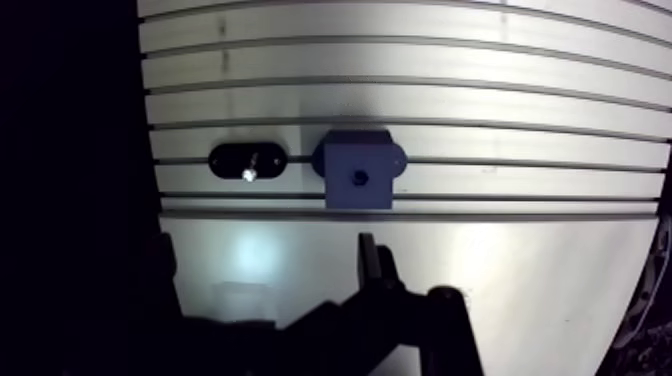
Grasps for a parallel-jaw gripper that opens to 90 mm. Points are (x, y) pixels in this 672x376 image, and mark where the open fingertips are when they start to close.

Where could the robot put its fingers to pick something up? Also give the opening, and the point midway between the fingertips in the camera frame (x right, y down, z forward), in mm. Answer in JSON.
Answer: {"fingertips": [[320, 168], [397, 168]], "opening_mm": 90, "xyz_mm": [31, -35, 442]}

